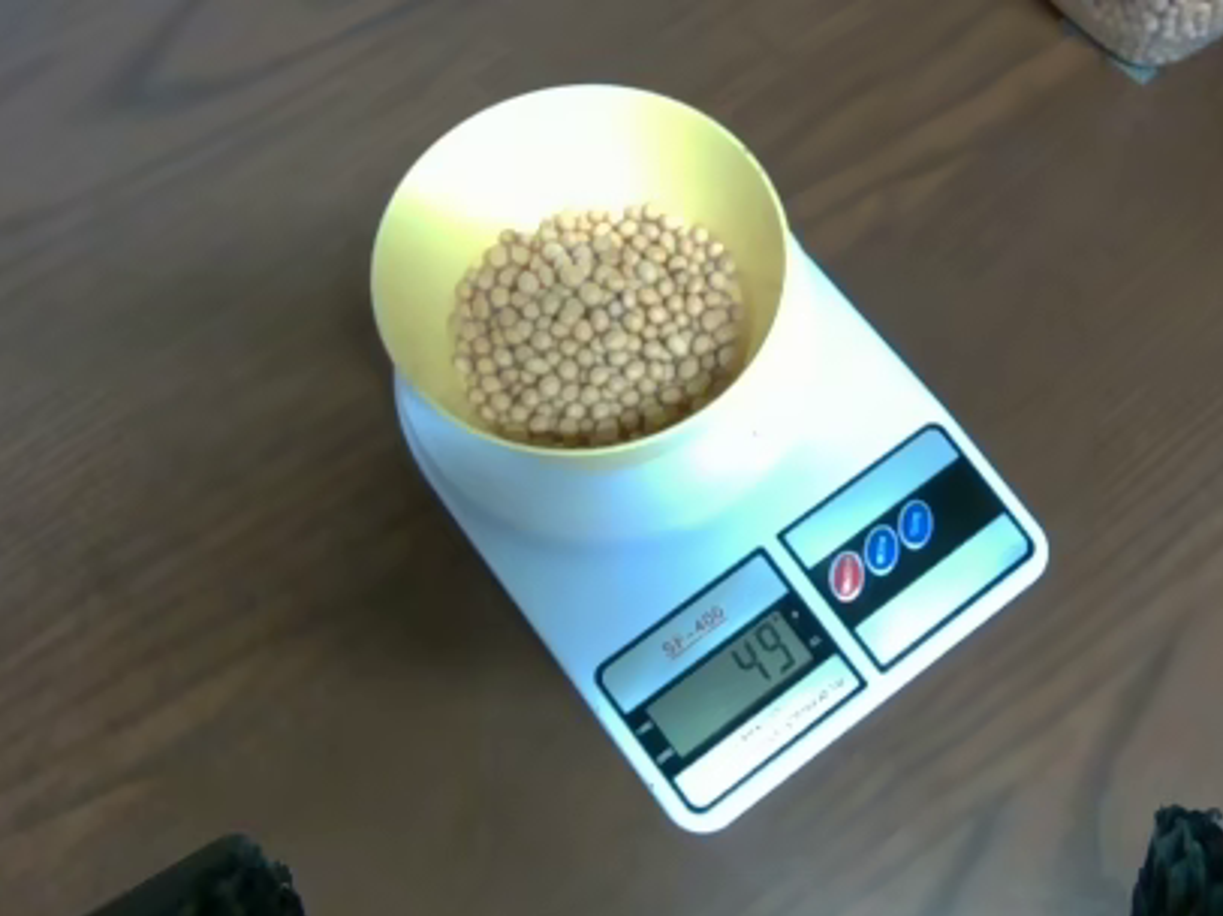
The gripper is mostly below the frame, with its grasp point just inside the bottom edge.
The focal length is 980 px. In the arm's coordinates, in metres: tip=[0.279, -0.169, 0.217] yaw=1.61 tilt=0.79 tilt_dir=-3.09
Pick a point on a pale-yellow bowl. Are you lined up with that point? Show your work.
Pale-yellow bowl: pixel (576, 149)
Spot straight below the gripper: (712, 885)
Gap right in the picture ≈ -0.044 m
Gap up in the picture ≈ 0.218 m
Picture right, in the arm's axes = (cos(yaw), sin(yaw)) = (cos(1.61), sin(1.61)) = (-0.039, 0.999)
Picture up, in the arm's axes = (-sin(yaw), cos(yaw)) = (-0.999, -0.039)
Move = gap right × picture right + gap up × picture up = -0.044 × (-0.039, 0.999) + 0.218 × (-0.999, -0.039) = (-0.216, -0.052) m
Target = tip + move = (0.279, -0.169) + (-0.216, -0.052) = (0.063, -0.221) m
Length of the move = √((-0.216)² + (-0.052)²) = 0.222 m
Lined up (within 0.02 m)? 0.222 ≥ 0.02, so no
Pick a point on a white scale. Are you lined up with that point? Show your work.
White scale: pixel (745, 613)
Spot straight below the gripper: (712, 885)
Gap right in the picture ≈ 0.010 m
Gap up in the picture ≈ 0.082 m
Picture right, in the arm's axes = (cos(yaw), sin(yaw)) = (cos(1.61), sin(1.61)) = (-0.039, 0.999)
Picture up, in the arm's axes = (-sin(yaw), cos(yaw)) = (-0.999, -0.039)
Move = gap right × picture right + gap up × picture up = 0.010 × (-0.039, 0.999) + 0.082 × (-0.999, -0.039) = (-0.082, 0.007) m
Target = tip + move = (0.279, -0.169) + (-0.082, 0.007) = (0.197, -0.162) m
Length of the move = √((-0.082)² + 0.007²) = 0.082 m
Lined up (within 0.02 m)? 0.082 ≥ 0.02, so no
